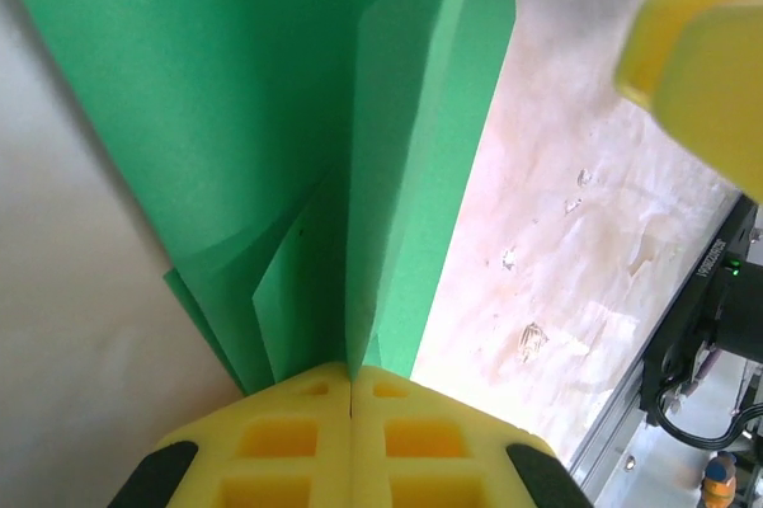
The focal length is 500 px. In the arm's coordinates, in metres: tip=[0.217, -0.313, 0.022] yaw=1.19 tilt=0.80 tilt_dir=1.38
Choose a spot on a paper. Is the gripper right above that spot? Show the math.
Paper: pixel (268, 89)
Where the gripper would land: (324, 371)
Gap right in the picture ≈ -0.010 m
Gap up in the picture ≈ 0.055 m
Picture right, in the arm's axes = (cos(yaw), sin(yaw)) = (cos(1.19), sin(1.19)) = (0.372, 0.928)
Picture up, in the arm's axes = (-sin(yaw), cos(yaw)) = (-0.928, 0.372)
Move = gap right · picture right + gap up · picture up = -0.010 · (0.372, 0.928) + 0.055 · (-0.928, 0.372) = (-0.055, 0.011) m
Goal = tip + move = (0.217, -0.313) + (-0.055, 0.011) = (0.162, -0.302) m
Distance to move = √((-0.055)² + 0.011²) = 0.056 m
Lined up (within 0.02 m)? 0.056 ≥ 0.02, so no
